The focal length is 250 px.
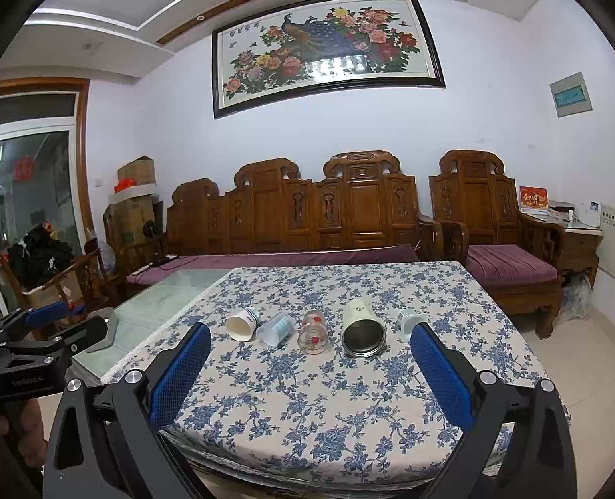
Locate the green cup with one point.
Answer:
[408, 323]

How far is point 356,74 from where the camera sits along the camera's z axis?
1432 mm

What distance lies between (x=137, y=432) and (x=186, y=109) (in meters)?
2.50

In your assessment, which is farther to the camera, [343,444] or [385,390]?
[385,390]

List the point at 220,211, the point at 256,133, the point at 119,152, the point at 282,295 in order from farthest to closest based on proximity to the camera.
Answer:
the point at 119,152, the point at 220,211, the point at 256,133, the point at 282,295

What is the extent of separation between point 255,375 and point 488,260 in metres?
1.23

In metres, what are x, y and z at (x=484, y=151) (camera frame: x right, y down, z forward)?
(1.262, -0.719, 1.322)

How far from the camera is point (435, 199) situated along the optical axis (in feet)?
4.85

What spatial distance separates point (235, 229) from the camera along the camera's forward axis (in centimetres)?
188.0

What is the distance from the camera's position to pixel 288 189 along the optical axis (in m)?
1.74

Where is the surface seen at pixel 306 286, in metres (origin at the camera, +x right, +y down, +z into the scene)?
(-0.004, 0.128, 0.860)

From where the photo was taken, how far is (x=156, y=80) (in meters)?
1.82

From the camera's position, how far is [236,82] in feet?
5.39

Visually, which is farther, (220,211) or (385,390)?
(220,211)

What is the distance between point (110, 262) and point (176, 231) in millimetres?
702

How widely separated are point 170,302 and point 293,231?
106.1 cm

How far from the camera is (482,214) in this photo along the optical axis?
4.495 feet

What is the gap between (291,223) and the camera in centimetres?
174.7
